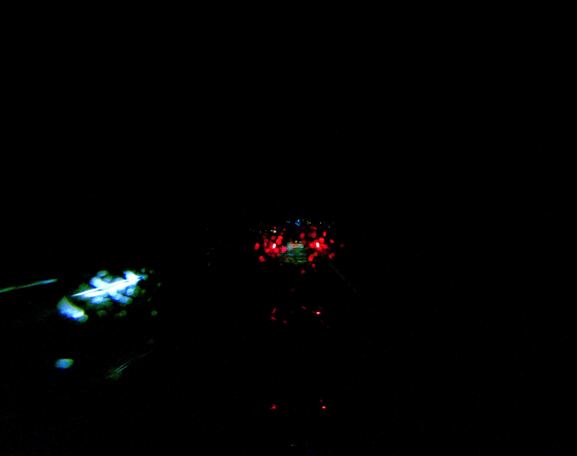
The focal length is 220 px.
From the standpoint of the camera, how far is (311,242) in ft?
24.3

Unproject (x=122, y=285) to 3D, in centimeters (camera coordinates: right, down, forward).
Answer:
(-314, 106, 400)

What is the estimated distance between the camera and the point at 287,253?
7.36 m

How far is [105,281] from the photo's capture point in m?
4.05

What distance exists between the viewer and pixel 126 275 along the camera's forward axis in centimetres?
415

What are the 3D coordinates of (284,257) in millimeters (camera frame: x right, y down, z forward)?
(-269, 1033, 7368)

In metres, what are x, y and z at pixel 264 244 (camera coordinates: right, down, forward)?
(-0.98, 0.60, 7.45)

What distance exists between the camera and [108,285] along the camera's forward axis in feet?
13.3

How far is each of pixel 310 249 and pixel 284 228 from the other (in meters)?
1.14

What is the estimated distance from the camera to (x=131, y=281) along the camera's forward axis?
4146 mm

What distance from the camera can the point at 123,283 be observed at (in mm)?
4042

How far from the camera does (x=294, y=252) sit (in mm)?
7371

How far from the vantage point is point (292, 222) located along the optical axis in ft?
24.9

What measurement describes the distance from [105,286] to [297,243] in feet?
16.4
